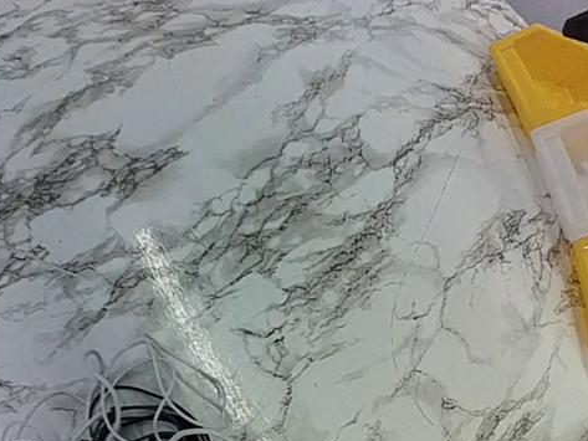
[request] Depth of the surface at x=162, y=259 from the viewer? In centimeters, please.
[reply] ~26.3 cm
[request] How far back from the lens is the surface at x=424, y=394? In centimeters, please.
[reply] ~26.5 cm
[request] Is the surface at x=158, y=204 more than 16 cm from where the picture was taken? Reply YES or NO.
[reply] YES
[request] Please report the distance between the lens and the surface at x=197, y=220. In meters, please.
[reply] ~0.280 m
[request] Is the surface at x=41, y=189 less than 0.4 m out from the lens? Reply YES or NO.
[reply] YES
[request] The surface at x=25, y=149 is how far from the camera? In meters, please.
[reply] ~0.270 m
